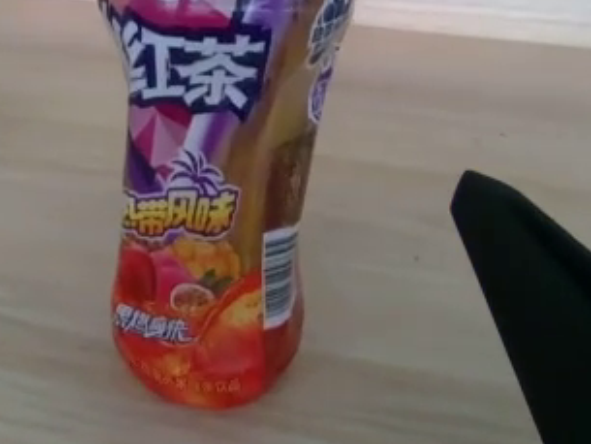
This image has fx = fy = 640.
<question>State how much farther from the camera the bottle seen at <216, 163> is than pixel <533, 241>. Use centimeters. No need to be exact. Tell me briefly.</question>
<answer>Estimated 5 centimeters.</answer>
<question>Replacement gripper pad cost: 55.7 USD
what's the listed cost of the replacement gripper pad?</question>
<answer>The replacement gripper pad costs 55.7 USD.</answer>
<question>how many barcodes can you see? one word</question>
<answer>One</answer>
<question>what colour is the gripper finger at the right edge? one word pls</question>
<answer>Black</answer>
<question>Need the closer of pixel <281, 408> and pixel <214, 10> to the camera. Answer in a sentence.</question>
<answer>Pixel <214, 10> is in front.</answer>
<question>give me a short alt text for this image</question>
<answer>Drink with a fruit-themed label on a light wooden surface</answer>
